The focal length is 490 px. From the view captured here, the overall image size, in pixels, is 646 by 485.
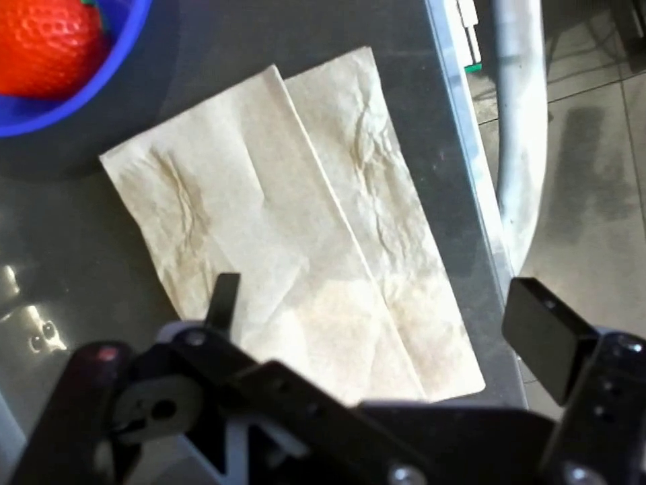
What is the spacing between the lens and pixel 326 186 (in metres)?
0.21

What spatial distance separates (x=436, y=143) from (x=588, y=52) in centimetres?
97.1

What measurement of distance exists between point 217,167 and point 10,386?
17.6 cm

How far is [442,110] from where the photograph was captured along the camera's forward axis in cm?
20.1

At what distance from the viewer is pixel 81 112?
21.2 centimetres

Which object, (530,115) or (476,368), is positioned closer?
(476,368)

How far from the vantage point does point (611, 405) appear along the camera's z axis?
92 millimetres

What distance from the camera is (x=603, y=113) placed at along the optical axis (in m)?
1.03

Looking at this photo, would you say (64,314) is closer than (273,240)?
No

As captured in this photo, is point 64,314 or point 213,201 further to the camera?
point 64,314

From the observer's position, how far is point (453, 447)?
87 mm

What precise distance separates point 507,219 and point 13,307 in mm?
275

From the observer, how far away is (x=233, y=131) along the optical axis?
20.9cm

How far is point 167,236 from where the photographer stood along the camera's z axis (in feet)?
0.73

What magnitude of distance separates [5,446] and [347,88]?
275mm

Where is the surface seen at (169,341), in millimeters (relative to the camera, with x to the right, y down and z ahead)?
(-36, 23, 112)

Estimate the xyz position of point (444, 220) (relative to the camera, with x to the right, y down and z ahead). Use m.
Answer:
(0.051, -0.009, 0.214)
